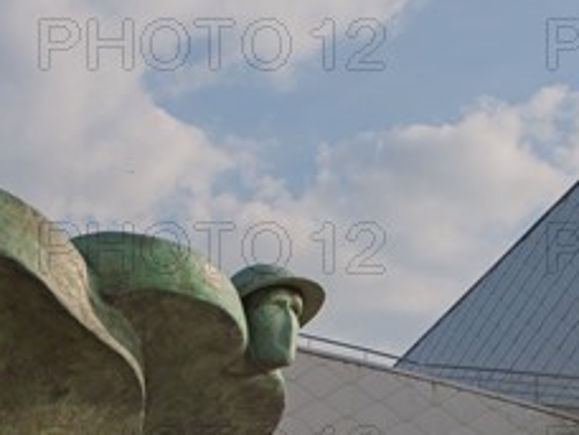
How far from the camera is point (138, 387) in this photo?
4.14m

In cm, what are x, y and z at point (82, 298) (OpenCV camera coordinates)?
(-62, 25, 391)

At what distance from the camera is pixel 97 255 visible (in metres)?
4.13

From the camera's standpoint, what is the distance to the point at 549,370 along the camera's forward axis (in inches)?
905

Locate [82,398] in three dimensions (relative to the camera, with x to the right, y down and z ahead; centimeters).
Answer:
(-66, 57, 408)

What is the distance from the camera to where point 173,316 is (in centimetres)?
423

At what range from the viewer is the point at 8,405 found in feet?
13.0

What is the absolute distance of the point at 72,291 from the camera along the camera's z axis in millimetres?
3863

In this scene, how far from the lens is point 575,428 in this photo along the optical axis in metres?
18.9

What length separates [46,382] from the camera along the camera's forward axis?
13.0ft

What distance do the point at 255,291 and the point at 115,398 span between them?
0.72 m

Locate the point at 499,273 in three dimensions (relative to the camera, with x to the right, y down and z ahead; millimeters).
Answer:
(4805, 1290, 29804)

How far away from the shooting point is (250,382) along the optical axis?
4.70 meters
